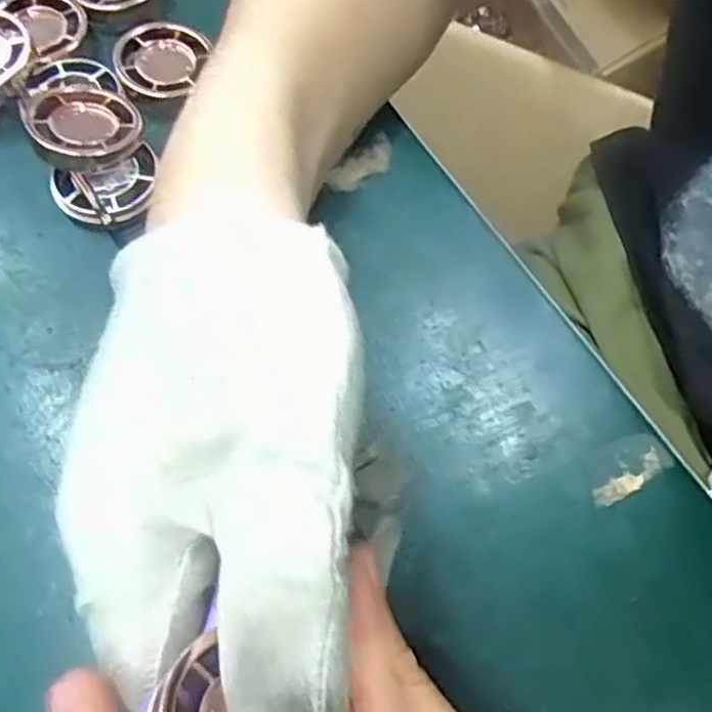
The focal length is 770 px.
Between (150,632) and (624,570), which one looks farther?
(624,570)

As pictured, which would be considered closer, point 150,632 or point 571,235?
point 150,632

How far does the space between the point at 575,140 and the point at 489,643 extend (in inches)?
29.96

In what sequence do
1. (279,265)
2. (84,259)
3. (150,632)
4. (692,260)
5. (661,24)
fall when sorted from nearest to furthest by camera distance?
(150,632) → (279,265) → (84,259) → (692,260) → (661,24)

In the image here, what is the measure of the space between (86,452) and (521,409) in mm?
145

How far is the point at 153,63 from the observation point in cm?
30.5

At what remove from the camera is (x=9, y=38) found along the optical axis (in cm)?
29.2

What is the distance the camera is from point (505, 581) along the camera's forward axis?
234mm

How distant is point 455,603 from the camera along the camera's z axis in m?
0.229

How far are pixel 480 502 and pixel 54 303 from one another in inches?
6.17

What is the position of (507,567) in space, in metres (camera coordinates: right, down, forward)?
(0.046, 0.064, 0.235)

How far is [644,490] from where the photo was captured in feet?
0.811

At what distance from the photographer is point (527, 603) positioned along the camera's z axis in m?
0.232

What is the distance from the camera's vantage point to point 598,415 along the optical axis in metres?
0.259

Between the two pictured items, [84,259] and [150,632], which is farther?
[84,259]

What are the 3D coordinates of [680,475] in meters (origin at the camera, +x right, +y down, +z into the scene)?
(0.104, 0.038, 0.249)

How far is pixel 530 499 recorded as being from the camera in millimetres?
244

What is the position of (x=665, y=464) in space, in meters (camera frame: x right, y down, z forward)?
(0.100, 0.035, 0.251)

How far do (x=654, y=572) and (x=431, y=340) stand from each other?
10.0cm

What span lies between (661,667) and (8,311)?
9.24 inches

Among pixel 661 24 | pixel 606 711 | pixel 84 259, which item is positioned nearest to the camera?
pixel 606 711

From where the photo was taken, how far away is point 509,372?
10.37 inches
